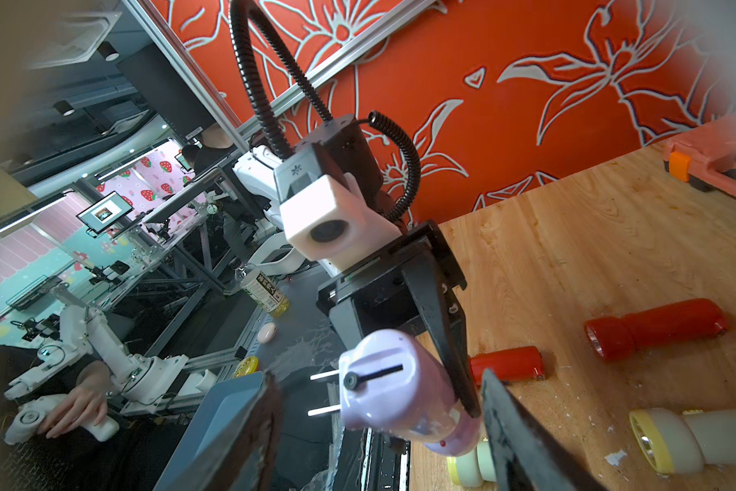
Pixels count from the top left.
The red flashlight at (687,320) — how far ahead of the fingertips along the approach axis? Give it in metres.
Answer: 0.173 meters or so.
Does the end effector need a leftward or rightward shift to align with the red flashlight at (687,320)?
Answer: Hmm, right.
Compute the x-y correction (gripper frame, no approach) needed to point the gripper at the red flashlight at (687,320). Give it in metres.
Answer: Shift 0.337 meters to the right and 0.123 meters down.
